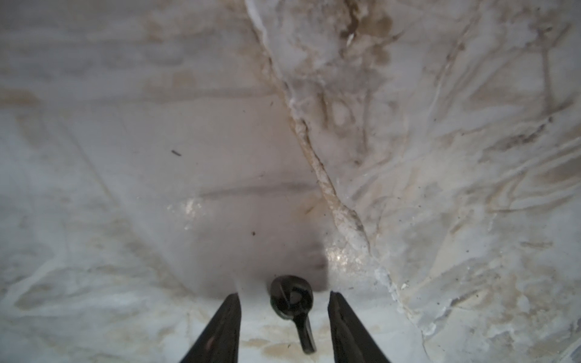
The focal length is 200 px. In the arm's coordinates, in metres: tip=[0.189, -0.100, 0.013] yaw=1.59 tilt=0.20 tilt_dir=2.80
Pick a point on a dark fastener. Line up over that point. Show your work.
Dark fastener: pixel (292, 298)
Going straight down, the gripper lands at: (284, 307)
Error right in the image ≈ 0.004 m
Error up in the image ≈ 0.004 m
Image right, in the arm's axes = (cos(yaw), sin(yaw)) = (cos(1.59), sin(1.59)) = (-0.019, 1.000)
Image up, in the arm's axes = (-sin(yaw), cos(yaw)) = (-1.000, -0.019)
Move = error right × image right + error up × image up = 0.004 × (-0.019, 1.000) + 0.004 × (-1.000, -0.019) = (-0.004, 0.004) m
New position = tip + move = (0.189, -0.100) + (-0.004, 0.004) = (0.185, -0.096) m
Length of the move = √((-0.004)² + 0.004²) = 0.006 m
Already lined up (within 0.02 m)? 0.006 < 0.02, so yes
